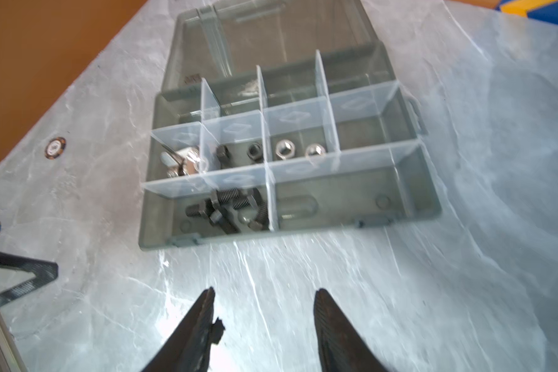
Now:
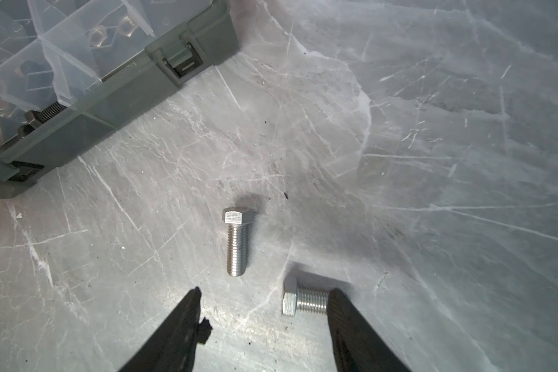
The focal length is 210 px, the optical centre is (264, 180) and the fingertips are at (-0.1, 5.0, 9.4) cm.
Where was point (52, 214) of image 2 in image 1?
[195, 278]
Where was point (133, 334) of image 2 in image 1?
out of view
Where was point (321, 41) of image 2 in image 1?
[500, 252]
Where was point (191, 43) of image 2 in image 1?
[391, 221]
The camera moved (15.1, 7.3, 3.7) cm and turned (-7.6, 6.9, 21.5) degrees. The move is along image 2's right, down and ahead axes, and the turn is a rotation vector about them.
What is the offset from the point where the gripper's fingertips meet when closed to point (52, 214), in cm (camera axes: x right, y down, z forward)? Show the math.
In image 1: (195, 278)
Lens distortion: small
Without the rotation = (195, 278) rotated by (7.6, -6.9, -21.5) degrees = (207, 271)
Parallax in x = 207 - 52 = 155 px
Pixels from centre = 207 - 264 = -57 px
Depth = (focal length * move right - pixels from centre * move ahead) / parallax = (210 * 15.1 - (-57) * 3.7) / 155 = (3171 - (-210.9)) / 155 = 3381.9 / 155 = 21.8 cm
Right of the camera: about -22.0 cm
Down from the camera: about 3.3 cm
From the fingertips = (right, down, depth) - fingertips = (-22.0, 3.3, 21.8) - (-0.1, 5.0, 9.4) = (-21.9, -1.7, 12.4) cm
If I closed now, would that point be between the fingertips? no
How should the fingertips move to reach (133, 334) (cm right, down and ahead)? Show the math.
In image 1: out of view, so can't triangulate
Depth by eye: about 18.9 cm
Right of the camera: about -11.8 cm
Down from the camera: about 13.1 cm
From the fingertips = (right, down, depth) - fingertips = (-11.8, 13.1, 18.9) - (-0.1, 5.0, 9.4) = (-11.7, 8.1, 9.5) cm
If I closed now, would that point be between the fingertips? no
